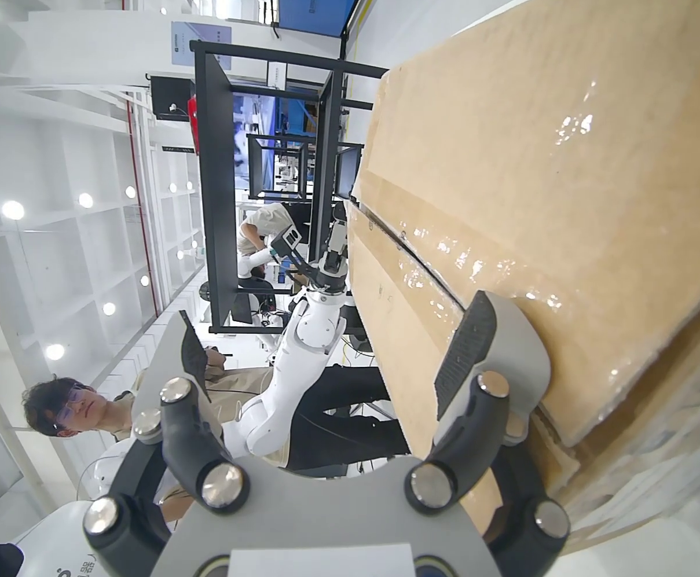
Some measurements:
**The point at column 114, row 64 is how far from the camera?**
~2595 millimeters

**How far from the point at column 348, row 374 is the point at column 337, row 514?**
~997 millimeters

**how far past the point at column 235, row 397 is the point at column 134, row 26, depth-wise**
~1662 millimeters

**Tell me which of the point at column 477, row 100 and the point at column 348, row 374 sits nearer to the lens.**
The point at column 477, row 100

**Straight-line distance, the point at column 134, row 26 to the point at column 439, row 165?**
~4160 millimeters

